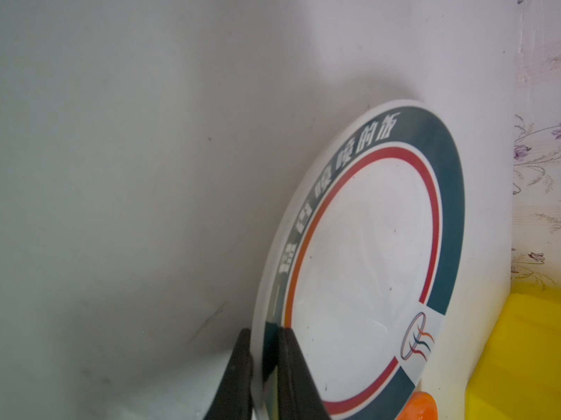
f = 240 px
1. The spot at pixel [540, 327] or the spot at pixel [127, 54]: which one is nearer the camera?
The spot at pixel [127, 54].
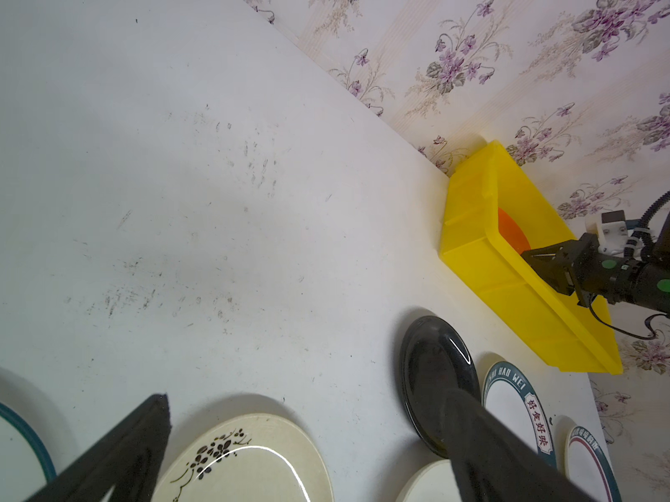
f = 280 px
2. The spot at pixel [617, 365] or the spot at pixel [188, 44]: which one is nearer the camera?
The spot at pixel [188, 44].
